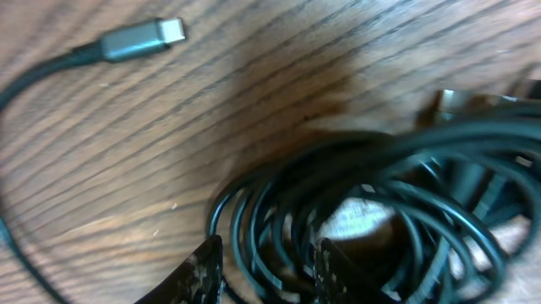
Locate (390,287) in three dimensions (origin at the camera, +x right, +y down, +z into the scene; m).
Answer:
(0.049, 0.055, 0.111)

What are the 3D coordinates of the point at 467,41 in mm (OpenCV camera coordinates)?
(63, -36, 87)

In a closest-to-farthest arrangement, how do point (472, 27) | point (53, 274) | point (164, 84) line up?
point (472, 27)
point (164, 84)
point (53, 274)

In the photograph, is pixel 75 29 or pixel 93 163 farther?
pixel 93 163

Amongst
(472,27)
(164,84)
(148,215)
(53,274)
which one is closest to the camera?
(472,27)

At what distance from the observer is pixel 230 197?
11.8cm

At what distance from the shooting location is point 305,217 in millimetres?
104

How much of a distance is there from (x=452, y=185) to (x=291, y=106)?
0.06 metres

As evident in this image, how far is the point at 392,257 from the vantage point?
0.12 metres

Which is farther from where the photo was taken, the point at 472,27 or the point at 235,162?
the point at 235,162

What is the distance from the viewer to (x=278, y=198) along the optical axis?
4.24 inches

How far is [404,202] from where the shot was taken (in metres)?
0.10

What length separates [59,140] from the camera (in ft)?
0.40

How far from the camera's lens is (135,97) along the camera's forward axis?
0.11 meters

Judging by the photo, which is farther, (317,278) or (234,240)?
(234,240)

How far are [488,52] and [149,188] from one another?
5.50 inches

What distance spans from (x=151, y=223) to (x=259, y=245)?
0.06 metres

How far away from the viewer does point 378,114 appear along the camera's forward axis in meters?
0.10

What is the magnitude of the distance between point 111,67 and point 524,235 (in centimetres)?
17.6

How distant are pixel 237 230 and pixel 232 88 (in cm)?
5.9

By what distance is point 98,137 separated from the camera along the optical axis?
0.389 ft

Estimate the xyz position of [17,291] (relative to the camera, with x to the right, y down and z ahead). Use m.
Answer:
(-0.154, 0.084, 0.166)

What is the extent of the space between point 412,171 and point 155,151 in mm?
101
